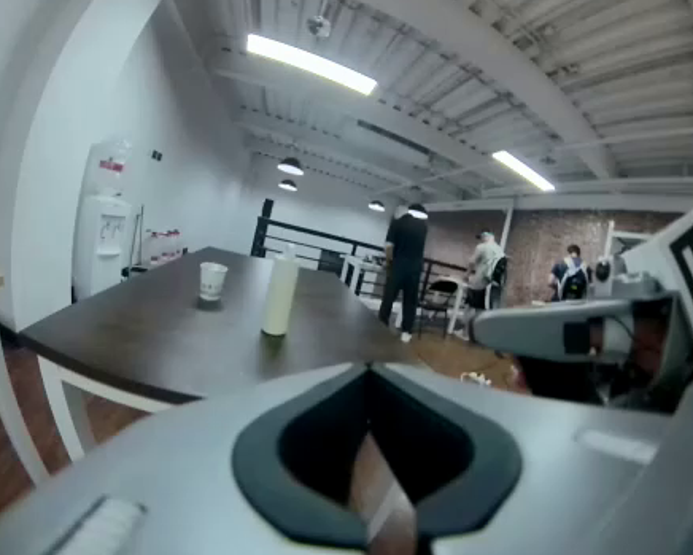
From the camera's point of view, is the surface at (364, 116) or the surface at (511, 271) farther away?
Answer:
The surface at (511, 271)
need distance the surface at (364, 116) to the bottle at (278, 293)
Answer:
2.92 meters
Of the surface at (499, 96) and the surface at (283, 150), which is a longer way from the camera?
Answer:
The surface at (283, 150)
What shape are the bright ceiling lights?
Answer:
The bright ceiling lights are long, narrow rectangles.
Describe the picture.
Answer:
A gripper is in the foreground of a bright room with a dark table holding a cup and a pale bottle, a water dispenser at the left, and several people standing in the background.
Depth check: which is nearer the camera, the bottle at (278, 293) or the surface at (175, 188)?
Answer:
The bottle at (278, 293)
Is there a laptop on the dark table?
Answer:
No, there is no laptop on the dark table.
